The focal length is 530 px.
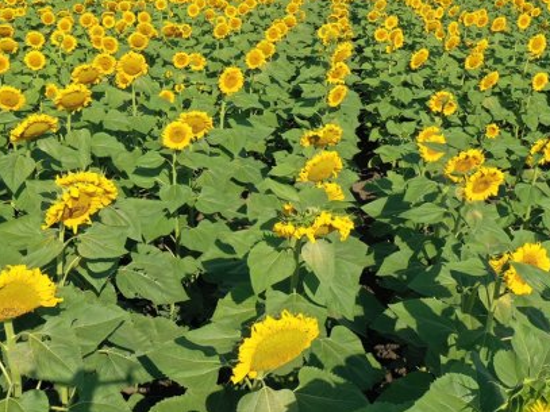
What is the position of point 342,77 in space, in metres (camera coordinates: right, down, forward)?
(0.98, -1.87, 7.60)

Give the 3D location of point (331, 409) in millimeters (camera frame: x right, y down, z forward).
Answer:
(242, 881, 2355)

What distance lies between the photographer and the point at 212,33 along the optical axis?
11.1m

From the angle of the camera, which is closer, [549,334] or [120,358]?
[549,334]

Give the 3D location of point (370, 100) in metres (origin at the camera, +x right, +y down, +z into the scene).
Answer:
(1.89, -2.10, 10.41)

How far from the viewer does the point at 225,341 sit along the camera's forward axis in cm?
257

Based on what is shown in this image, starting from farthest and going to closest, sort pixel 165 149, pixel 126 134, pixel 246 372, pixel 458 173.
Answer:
pixel 126 134 → pixel 165 149 → pixel 458 173 → pixel 246 372

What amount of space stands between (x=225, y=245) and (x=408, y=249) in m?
1.45

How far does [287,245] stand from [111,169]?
3.38 metres

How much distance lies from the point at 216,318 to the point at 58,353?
100 cm

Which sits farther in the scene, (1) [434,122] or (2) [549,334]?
(1) [434,122]

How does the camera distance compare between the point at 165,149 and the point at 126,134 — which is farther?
the point at 126,134

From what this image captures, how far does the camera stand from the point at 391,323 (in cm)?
347

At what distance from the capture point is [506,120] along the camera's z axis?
27.3 feet

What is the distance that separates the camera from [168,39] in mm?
9986

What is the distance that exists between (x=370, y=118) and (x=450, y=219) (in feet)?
19.3

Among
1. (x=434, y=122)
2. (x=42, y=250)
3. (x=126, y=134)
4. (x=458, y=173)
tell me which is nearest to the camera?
(x=42, y=250)

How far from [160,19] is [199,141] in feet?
31.0

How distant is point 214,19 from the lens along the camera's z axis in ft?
38.8

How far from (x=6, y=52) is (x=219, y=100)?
359 centimetres

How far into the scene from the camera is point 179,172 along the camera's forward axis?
15.6ft

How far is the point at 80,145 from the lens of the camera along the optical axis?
3.92 m

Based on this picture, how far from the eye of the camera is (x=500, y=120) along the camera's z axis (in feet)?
26.9
